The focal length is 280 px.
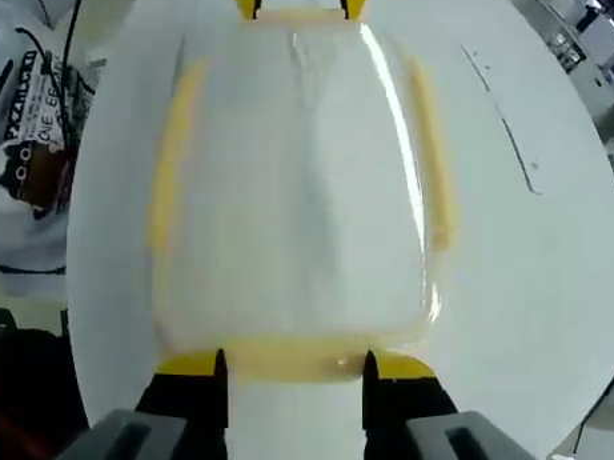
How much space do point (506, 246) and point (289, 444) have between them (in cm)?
31.4

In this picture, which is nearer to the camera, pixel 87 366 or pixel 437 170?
pixel 87 366

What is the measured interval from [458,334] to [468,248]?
89 mm

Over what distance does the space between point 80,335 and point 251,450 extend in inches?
7.29

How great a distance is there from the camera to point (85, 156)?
8.74 inches

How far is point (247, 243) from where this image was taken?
222mm

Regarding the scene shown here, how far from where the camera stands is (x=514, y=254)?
0.275m

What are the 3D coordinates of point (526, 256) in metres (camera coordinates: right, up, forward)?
(0.283, -0.034, 0.279)

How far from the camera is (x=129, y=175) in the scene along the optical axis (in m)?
0.225

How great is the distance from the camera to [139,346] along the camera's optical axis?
19.2cm

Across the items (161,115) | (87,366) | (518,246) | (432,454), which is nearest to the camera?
(432,454)

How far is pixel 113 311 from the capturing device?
19.4 cm

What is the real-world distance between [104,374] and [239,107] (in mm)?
286

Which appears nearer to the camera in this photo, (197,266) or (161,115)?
(197,266)

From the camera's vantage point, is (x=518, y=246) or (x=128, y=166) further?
(x=518, y=246)

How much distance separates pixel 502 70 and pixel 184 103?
56.4cm

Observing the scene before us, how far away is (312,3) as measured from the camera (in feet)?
1.083

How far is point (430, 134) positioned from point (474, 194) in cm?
8.6

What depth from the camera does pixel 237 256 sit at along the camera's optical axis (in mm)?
218

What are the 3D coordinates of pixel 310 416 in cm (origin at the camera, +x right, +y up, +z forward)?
(0.5, -15.8, 20.0)

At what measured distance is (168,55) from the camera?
266 mm

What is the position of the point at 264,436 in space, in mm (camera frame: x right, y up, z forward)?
(-34, -175, 189)

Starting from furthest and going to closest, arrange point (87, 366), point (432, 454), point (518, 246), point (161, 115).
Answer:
point (518, 246) > point (161, 115) > point (87, 366) > point (432, 454)
